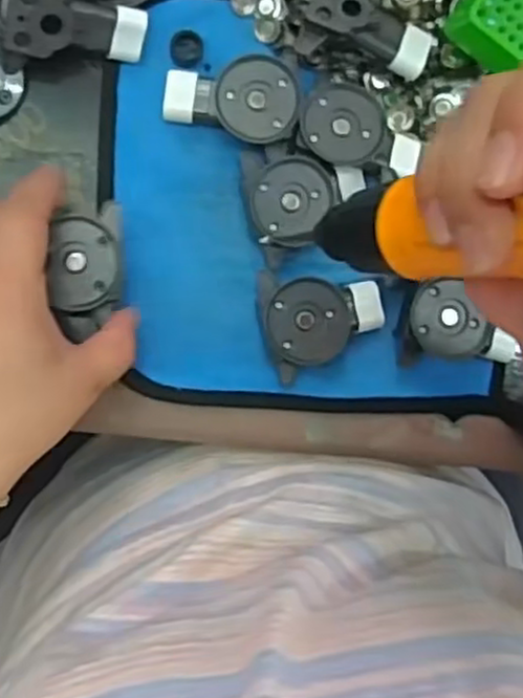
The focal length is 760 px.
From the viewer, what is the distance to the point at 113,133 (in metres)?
0.378

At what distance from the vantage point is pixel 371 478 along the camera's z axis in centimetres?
39.1

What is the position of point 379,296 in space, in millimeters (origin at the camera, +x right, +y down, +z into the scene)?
(61, -28, 395)

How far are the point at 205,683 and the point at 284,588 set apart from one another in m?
0.051

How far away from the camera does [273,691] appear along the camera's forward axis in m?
0.260

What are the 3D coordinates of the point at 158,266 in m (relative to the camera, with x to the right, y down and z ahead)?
(-0.052, -0.042, 0.379)

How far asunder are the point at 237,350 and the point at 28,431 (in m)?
0.120

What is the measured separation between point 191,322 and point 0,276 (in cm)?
11.7

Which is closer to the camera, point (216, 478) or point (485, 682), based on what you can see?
point (485, 682)

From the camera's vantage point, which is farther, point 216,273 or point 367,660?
point 216,273

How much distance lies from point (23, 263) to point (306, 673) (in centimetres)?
18.3

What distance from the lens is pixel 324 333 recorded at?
376mm

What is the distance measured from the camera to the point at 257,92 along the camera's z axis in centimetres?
36.3

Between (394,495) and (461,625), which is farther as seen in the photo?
(394,495)

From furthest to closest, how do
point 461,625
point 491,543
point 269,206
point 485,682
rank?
point 491,543 → point 269,206 → point 461,625 → point 485,682

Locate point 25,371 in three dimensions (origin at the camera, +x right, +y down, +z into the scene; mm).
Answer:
(-94, 9, 297)

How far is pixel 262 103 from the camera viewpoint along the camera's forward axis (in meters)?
0.364

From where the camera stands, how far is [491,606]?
0.313 m

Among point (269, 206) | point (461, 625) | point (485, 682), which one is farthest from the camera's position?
point (269, 206)

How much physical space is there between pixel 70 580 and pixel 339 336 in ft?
0.598

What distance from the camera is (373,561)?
354mm

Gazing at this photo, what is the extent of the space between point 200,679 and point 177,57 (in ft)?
0.942

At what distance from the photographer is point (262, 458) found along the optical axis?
1.295 feet
